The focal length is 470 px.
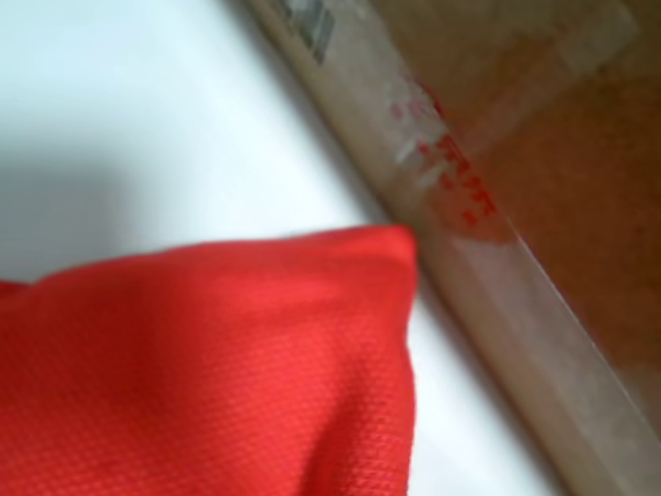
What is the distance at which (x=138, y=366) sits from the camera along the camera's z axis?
0.209 ft

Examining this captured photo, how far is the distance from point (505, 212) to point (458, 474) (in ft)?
0.194

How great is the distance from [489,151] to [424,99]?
0.041 feet

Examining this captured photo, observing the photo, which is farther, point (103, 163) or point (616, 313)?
point (103, 163)

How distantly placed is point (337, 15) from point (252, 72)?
29mm

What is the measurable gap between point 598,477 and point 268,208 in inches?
3.17

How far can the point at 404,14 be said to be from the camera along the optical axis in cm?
6.7

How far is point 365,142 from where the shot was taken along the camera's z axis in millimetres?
95

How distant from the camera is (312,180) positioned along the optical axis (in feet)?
0.334

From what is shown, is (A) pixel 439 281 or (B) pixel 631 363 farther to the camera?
(A) pixel 439 281

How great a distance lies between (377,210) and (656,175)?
0.058 meters

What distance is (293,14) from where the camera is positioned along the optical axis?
0.091 metres

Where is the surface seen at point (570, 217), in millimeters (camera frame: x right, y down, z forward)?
(29, -4, 62)

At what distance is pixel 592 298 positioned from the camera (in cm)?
6.6

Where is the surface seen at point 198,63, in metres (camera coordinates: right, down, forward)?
(-0.027, -0.038, 0.099)

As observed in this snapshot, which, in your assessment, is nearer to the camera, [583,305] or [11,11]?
[583,305]

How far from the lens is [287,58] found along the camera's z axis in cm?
10.3

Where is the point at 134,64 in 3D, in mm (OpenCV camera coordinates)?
(-39, -37, 95)

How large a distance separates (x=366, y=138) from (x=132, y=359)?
59 mm

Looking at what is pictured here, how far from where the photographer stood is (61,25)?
0.092 metres

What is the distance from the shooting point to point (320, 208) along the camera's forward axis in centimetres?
10.1
